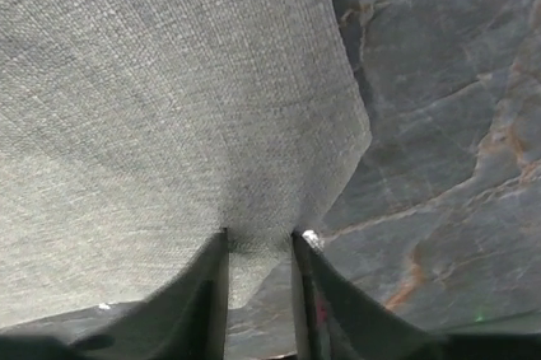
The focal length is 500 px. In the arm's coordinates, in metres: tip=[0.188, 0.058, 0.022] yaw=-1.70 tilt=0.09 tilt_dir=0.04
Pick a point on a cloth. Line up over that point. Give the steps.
Cloth: pixel (108, 76)
Going straight down, the gripper lands at: (260, 209)
Offset right in the picture ≈ -0.037 m
Offset up in the picture ≈ 0.051 m
Picture right, in the arm's axes = (cos(yaw), sin(yaw)) = (cos(-1.70), sin(-1.70)) = (-0.129, -0.992)
Picture up, in the arm's axes = (-sin(yaw), cos(yaw)) = (0.992, -0.129)
Move = offset right · picture right + offset up · picture up = -0.037 · (-0.129, -0.992) + 0.051 · (0.992, -0.129) = (0.055, 0.030) m
Target = tip + move = (0.188, 0.058) + (0.055, 0.030) = (0.243, 0.088) m
Length of the move = √(0.055² + 0.030²) = 0.063 m
Lined up before moving (within 0.02 m)? 0.063 ≥ 0.02, so no
